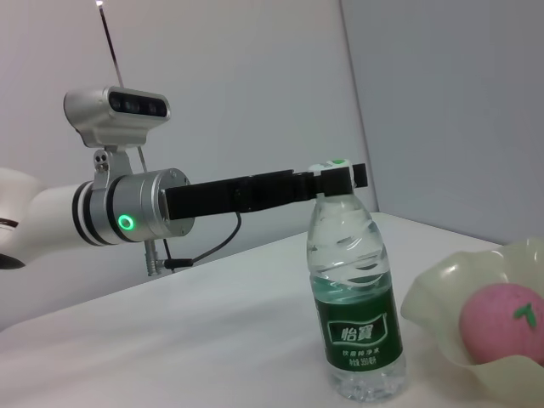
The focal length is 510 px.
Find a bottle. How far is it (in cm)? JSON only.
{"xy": [348, 263], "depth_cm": 36.7}
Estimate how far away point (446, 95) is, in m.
0.649
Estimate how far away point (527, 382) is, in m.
0.305
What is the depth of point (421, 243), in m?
0.689
